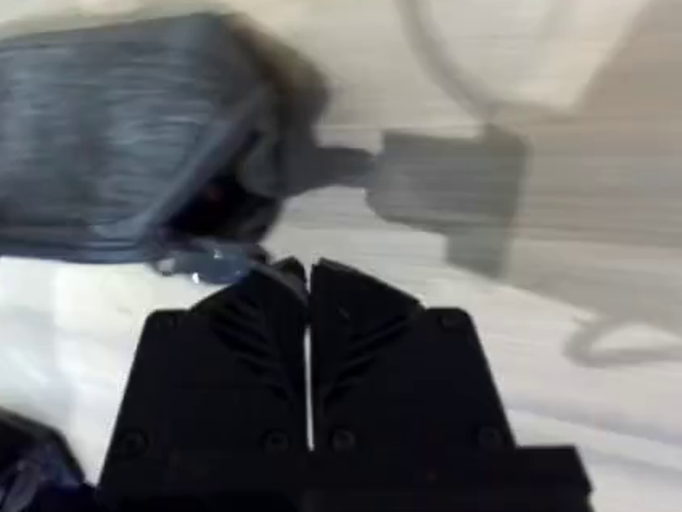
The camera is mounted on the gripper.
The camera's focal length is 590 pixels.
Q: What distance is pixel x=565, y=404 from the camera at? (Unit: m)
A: Approx. 0.251 metres
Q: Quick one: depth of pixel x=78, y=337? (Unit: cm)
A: Approx. 42.2 centimetres
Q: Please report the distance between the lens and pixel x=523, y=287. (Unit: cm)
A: Approx. 22.9 centimetres
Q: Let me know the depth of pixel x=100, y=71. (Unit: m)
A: Approx. 0.211 metres
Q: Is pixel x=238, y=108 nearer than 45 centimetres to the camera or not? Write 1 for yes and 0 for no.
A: 1
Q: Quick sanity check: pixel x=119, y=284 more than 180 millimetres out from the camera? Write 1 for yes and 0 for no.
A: 1
